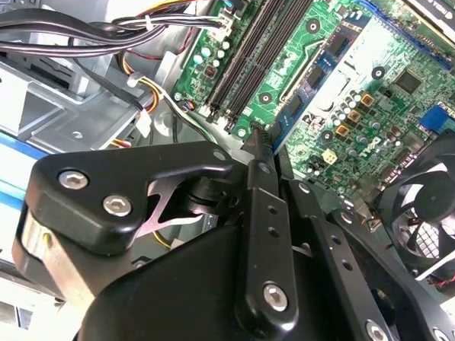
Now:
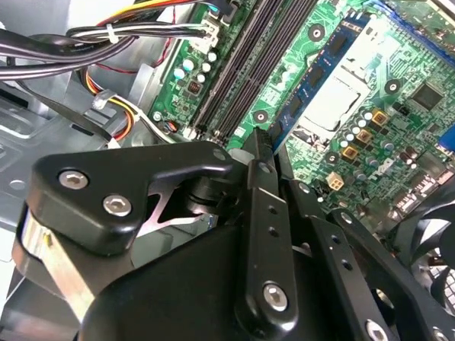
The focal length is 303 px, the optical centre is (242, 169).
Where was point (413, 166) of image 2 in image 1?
[397, 143]
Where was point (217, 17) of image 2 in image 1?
[231, 12]
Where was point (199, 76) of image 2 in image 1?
[214, 61]
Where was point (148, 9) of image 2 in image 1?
[177, 3]
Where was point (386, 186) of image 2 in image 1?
[375, 163]
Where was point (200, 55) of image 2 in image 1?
[215, 44]
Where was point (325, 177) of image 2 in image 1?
[321, 153]
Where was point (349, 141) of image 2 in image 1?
[341, 120]
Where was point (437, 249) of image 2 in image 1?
[412, 208]
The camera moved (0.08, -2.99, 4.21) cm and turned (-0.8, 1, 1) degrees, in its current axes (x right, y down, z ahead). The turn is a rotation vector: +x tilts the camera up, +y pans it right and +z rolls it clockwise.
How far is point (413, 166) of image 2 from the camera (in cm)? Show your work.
In image 1: (397, 143)
Lens distortion: small
Corrected for the turn = (397, 143) rotated by (0.8, -1, -1) degrees = (390, 136)
Shift in y = 136 - 166 = -30 px
Pixels from centre = 136 - 169 = -33 px
Depth = (focal length * move down - pixels from centre * move ahead) / shift = (303 * (-2.99) - (-33) * 4.21) / (-30) = (-905.97 - (-138.93)) / (-30) = -767.04 / (-30) = 25.6 cm
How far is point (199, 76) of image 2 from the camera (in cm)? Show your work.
In image 1: (214, 61)
Lens distortion: small
Corrected for the turn = (214, 61) rotated by (0.8, -1, -1) degrees = (207, 57)
Shift in y = 57 - 76 = -19 px
Pixels from centre = 57 - 169 = -112 px
Depth = (focal length * move down - pixels from centre * move ahead) / shift = (303 * (-2.99) - (-112) * 4.21) / (-19) = (-905.97 - (-471.52)) / (-19) = -434.45 / (-19) = 22.9 cm
